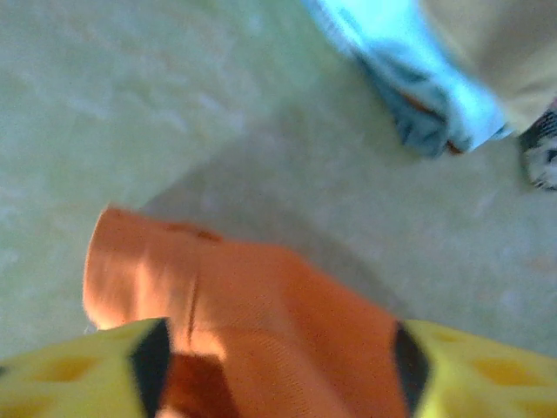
Query: Is the camera more than 20 inches away from the spot at pixel (278, 242)? Write 1 for yes and 0 for no.
Result: 0
Query: Is the camera more than 4 inches away from the spot at pixel (84, 312)? Write 1 for yes and 0 for no.
Result: 1
Query: Is the camera more than 3 inches away from the spot at pixel (66, 44)? Write 1 for yes and 0 for no.
Result: 1
Query: Is the camera more than 3 inches away from the spot at pixel (265, 339)? Write 1 for yes and 0 for no.
Result: 1
Query: Is the camera more than 8 inches away from the spot at pixel (92, 308)? Write 1 for yes and 0 for no.
Result: 0
Query: Is the camera more than 20 inches away from the spot at pixel (218, 75)? Write 1 for yes and 0 for no.
Result: 0
Query: Check whether the distance from the camera to the spot at pixel (539, 381) is below 1 inch. Write 1 for yes and 0 for no.
Result: 0
Query: how far apart the spot at pixel (278, 242) and the spot at pixel (265, 339)
Tell me briefly.
Result: 4.1 inches
